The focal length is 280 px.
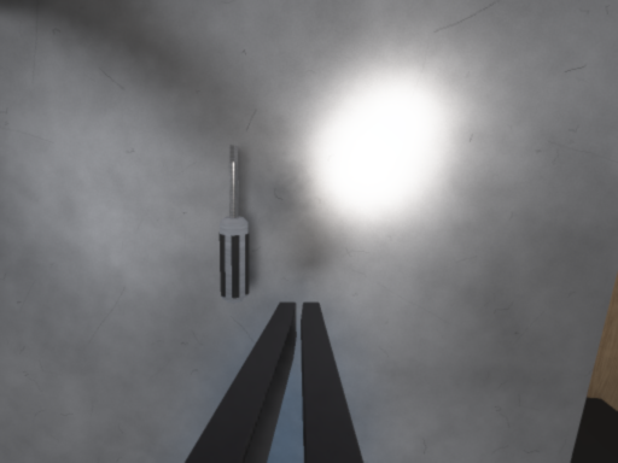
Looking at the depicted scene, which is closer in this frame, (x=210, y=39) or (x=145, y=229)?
(x=210, y=39)

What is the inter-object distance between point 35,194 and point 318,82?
0.21 m

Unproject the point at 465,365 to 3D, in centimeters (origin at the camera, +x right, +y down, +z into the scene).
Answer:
(11.1, 9.6, 19.7)

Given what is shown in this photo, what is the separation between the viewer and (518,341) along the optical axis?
0.19 m

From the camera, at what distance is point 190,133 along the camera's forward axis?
178 mm

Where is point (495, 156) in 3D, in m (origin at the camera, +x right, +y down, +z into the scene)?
(0.115, -0.047, 0.171)

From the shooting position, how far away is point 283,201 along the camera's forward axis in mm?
183

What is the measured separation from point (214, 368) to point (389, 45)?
248 mm

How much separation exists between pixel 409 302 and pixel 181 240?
0.535 feet

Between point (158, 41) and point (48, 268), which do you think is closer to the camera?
point (158, 41)

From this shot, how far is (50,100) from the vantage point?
0.587 feet

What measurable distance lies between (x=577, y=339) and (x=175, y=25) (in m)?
0.33

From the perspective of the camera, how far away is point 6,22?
172 millimetres

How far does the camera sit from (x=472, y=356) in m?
0.20

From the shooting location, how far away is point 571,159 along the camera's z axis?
0.17 metres

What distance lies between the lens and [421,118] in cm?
17.0

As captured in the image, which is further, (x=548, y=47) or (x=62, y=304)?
(x=62, y=304)
